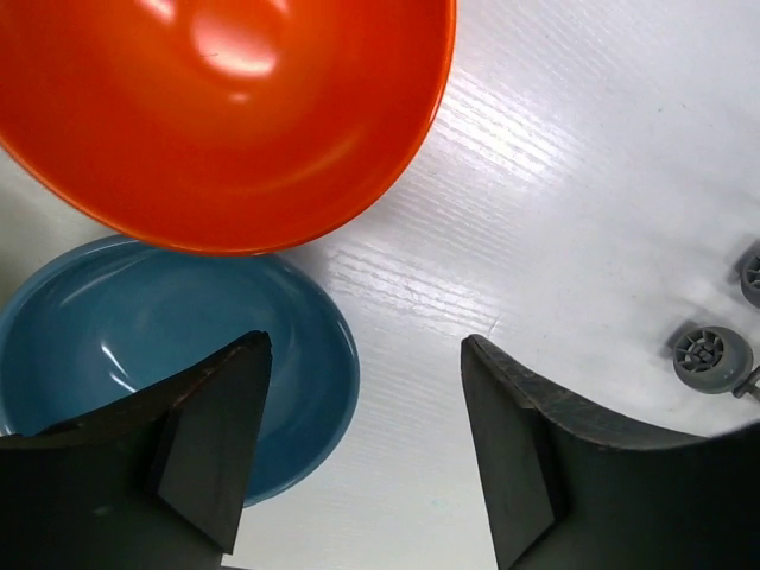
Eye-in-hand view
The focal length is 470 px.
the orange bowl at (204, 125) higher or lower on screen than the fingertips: higher
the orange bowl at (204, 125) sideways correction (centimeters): 4.8 to the left
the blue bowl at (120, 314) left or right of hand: left
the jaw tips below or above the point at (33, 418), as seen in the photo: above
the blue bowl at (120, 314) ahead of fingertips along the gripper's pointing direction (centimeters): 2.4
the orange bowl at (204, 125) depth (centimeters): 13.9
